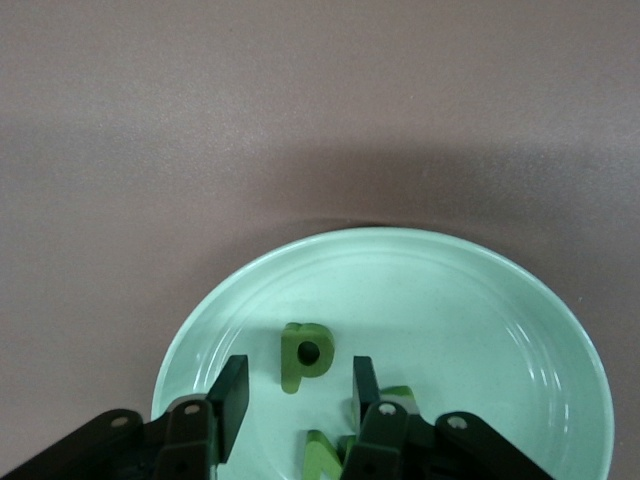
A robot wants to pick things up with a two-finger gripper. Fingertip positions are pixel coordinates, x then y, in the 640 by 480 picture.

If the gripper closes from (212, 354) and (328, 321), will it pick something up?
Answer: No

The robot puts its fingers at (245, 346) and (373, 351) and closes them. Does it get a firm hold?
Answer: Yes

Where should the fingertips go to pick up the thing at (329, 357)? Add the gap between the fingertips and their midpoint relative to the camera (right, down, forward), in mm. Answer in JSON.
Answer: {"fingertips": [[260, 354], [358, 357]], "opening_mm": 46, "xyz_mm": [-7, 53, 184]}

